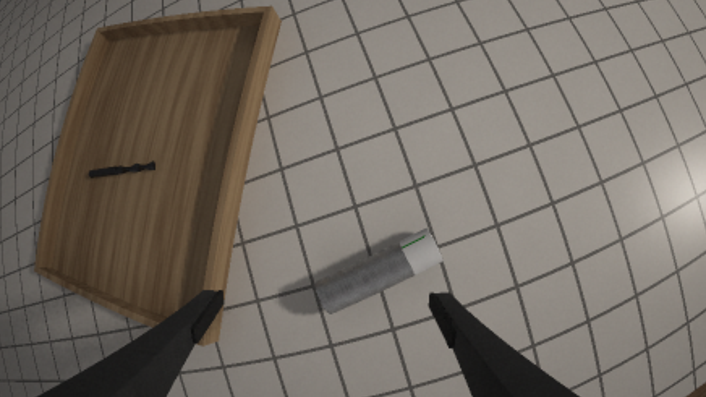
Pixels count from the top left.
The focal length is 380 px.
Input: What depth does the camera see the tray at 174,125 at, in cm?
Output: 25.7 cm
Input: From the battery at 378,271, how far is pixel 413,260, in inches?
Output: 0.8 in
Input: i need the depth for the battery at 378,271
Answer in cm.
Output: 19.9 cm
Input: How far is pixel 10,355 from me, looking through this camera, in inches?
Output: 10.3 in
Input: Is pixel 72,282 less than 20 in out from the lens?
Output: yes
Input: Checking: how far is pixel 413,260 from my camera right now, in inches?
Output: 7.8 in
